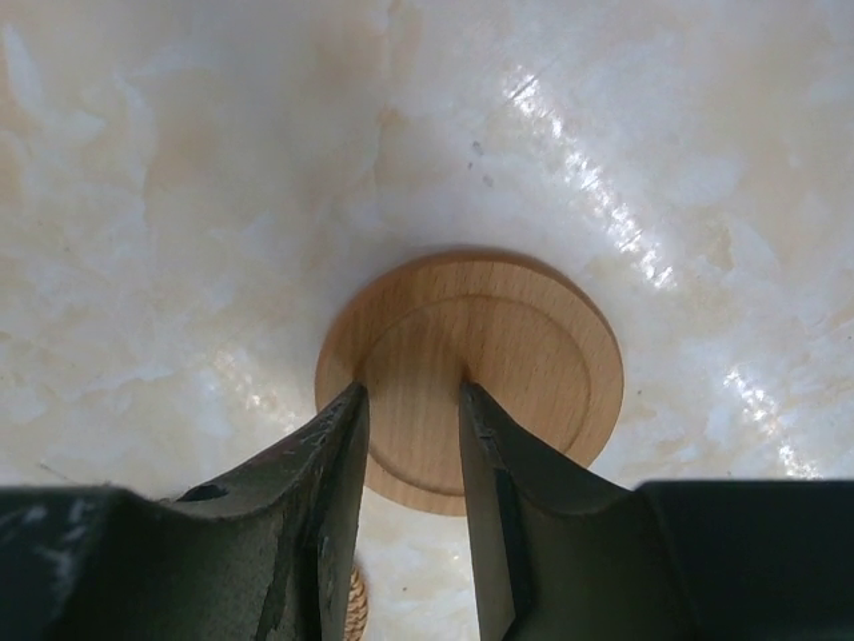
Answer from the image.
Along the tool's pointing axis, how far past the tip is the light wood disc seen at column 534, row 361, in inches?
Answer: 0.3 inches
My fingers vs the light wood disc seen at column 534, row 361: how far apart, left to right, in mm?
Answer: Right 35 millimetres
